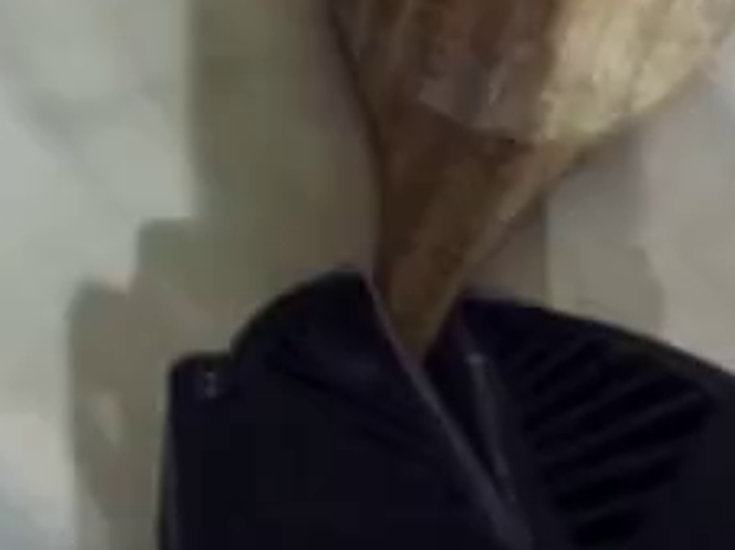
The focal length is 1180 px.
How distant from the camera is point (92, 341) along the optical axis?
20.3cm

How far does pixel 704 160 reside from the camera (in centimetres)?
22.1

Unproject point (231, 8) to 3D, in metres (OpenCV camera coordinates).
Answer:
(-0.023, -0.045, 0.195)

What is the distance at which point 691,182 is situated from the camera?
222mm

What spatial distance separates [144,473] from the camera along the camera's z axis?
0.211 m

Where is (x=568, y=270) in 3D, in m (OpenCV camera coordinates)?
(0.035, -0.001, 0.221)

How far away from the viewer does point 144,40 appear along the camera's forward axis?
19.4 cm

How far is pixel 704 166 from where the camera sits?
0.222 m

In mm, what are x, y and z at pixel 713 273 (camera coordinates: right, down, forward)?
(61, 0, 227)

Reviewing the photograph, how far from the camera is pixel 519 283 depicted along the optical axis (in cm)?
21.9

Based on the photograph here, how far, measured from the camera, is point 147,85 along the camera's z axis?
0.643 feet

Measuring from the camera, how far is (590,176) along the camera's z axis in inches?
8.60
